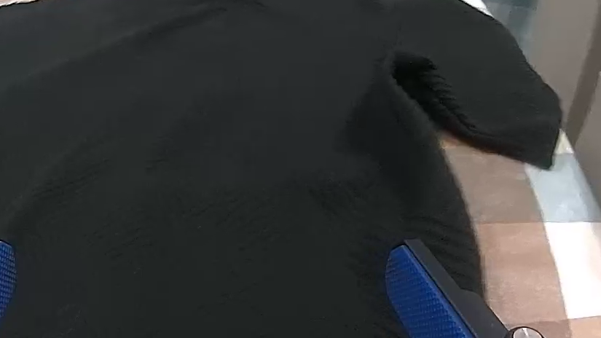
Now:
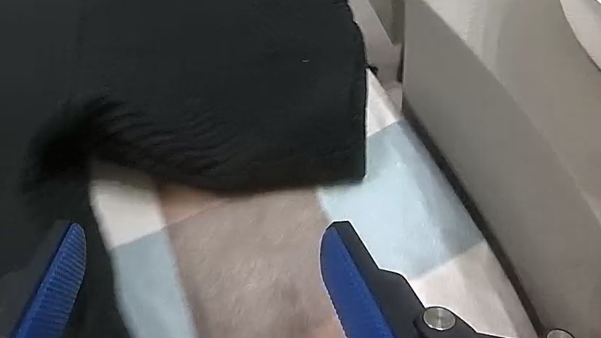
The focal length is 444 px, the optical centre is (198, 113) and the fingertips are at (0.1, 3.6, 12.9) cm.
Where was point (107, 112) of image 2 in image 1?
[427, 70]
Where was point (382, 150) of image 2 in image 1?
[562, 160]
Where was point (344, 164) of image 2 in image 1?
[541, 158]
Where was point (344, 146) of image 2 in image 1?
[543, 148]
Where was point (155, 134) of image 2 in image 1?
[450, 94]
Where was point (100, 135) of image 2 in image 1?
[418, 81]
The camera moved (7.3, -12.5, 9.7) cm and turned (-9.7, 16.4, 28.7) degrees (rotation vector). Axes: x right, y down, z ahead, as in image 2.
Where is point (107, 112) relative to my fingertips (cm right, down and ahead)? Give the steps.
Same point in image 1: (427, 70)
Lens distortion: too large to triangulate
Depth ~ 18.9 cm
Right of the camera = (x - centre x) * depth / focal length = (107 - 198) * 18.9 / 444 = -3.9 cm
Down from the camera = (y - centre y) * depth / focal length = (112 - 113) * 18.9 / 444 = 0.0 cm
From the fingertips = (right, down, depth) - fingertips = (-3.9, 0.0, 18.9) - (0.1, 3.6, 12.9) = (-4.0, -3.6, 6.0) cm
Would closing now pinch that exact spot? no
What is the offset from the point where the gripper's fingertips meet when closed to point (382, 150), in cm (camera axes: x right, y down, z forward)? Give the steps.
Same point in image 1: (562, 160)
Lens distortion: too large to triangulate
Depth ~ 16.9 cm
Right of the camera ~ 7.4 cm
Down from the camera ~ 1.5 cm
From the fingertips = (right, down, depth) - fingertips = (7.4, 1.5, 16.9) - (0.1, 3.6, 12.9) = (7.3, -2.1, 4.0) cm
Would closing now pinch that exact spot? no
